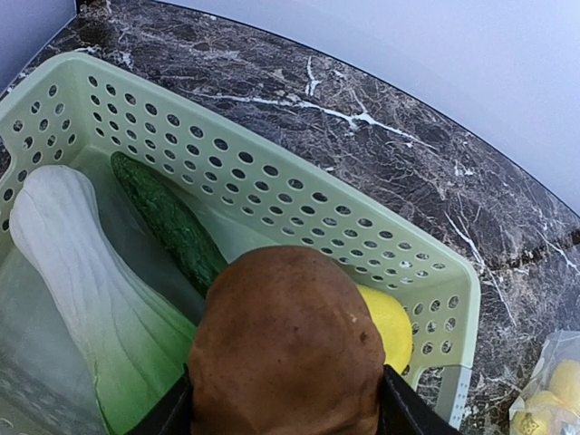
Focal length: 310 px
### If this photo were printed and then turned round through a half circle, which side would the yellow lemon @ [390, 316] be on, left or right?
Left

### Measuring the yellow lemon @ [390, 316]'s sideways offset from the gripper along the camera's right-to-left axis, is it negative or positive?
Negative

